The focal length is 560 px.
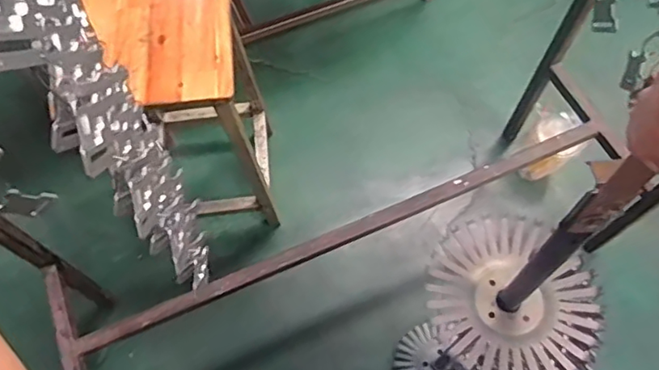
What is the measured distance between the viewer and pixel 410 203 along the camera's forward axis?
1168mm

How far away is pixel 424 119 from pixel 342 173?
0.277 m

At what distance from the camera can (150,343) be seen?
1349 mm

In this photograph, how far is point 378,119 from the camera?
157.8 centimetres

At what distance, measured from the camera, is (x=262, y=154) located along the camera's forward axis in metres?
1.422

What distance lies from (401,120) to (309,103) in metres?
0.276

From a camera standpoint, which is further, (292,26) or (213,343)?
(292,26)

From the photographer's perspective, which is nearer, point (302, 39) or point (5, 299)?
point (5, 299)

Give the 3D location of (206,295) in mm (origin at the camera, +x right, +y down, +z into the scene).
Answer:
(-238, 213, 1071)

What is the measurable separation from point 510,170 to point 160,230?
897 millimetres

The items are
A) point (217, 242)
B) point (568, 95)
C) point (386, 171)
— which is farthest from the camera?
point (386, 171)

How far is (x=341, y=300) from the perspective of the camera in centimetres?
135.4

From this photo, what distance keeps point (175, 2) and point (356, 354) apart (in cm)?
86.4

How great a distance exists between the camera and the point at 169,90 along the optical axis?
92.1 centimetres

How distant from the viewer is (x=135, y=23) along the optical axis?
3.239ft

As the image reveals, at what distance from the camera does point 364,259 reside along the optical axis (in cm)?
138.7

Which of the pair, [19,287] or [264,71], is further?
[264,71]

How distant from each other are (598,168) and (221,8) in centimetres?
77.0

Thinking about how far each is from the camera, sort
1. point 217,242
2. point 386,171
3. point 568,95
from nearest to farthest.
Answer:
point 568,95, point 217,242, point 386,171

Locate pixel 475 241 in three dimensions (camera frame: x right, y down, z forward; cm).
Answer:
(18.4, 7.2, 70.7)

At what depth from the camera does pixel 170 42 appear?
96.7cm

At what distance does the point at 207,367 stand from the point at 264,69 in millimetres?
883

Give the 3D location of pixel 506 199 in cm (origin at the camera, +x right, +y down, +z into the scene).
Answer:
(49.8, 4.2, 158.3)
